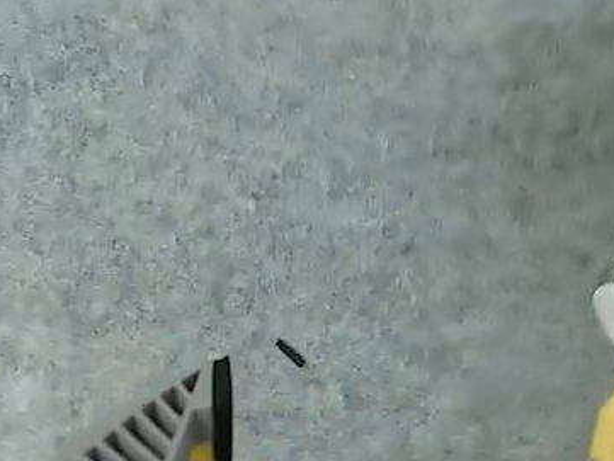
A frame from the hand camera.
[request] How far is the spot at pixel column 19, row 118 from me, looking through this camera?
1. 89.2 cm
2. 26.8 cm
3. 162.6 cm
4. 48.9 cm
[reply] 2
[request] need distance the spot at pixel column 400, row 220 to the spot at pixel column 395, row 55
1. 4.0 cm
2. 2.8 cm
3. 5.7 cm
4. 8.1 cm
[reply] 3
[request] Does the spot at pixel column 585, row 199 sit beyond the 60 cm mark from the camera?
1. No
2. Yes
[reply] 1
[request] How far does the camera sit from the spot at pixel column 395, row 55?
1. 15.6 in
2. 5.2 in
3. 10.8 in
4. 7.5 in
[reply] 3
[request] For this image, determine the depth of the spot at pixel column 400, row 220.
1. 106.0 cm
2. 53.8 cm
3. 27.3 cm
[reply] 3
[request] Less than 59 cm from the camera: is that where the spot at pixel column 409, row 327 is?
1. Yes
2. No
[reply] 1
